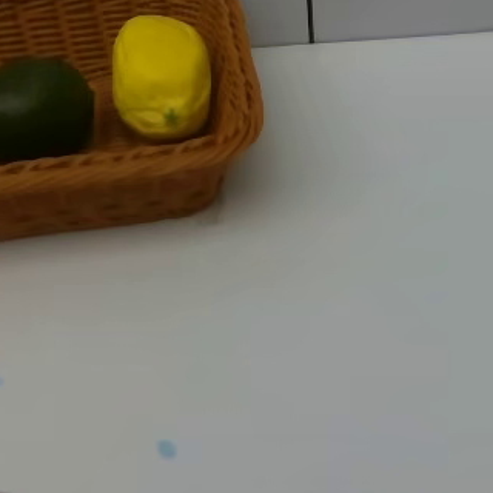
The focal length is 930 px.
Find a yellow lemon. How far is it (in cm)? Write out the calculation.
Pixel: (162, 76)
Edges: (114, 77), (210, 77)
Size in pixels = 210 - 114 = 96 px
Actual size ≈ 5.5 cm
Distance from the camera = focal length * actual size / size in pixels = 930 * 5.5 / 96 = 53.3 cm
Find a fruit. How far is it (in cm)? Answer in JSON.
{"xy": [30, 110], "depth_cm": 52.2}
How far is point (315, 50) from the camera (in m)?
0.680
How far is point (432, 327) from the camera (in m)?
0.497
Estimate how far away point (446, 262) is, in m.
0.529
